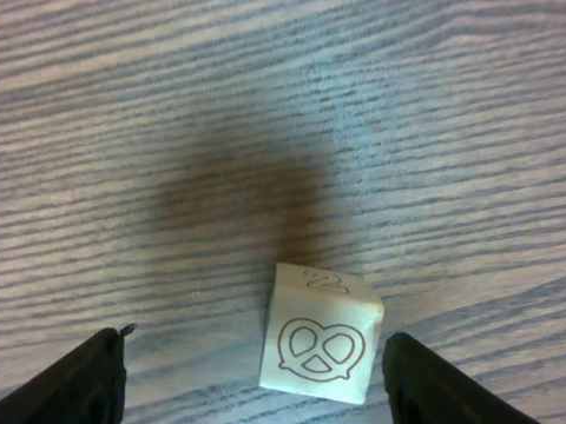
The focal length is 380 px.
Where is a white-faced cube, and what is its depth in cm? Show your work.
Pixel: (327, 305)
Edges: (267, 324), (376, 343)
Apparent span = sqrt((376 - 267)**2 + (343 - 324)**2) = 111 px
Physical span ~ 3.0 cm
Depth = focal length * physical span / apparent span = 380 * 3.0 / 111 = 10.3 cm
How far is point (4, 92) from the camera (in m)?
0.131
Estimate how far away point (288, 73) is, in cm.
12.5
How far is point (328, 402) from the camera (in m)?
0.136
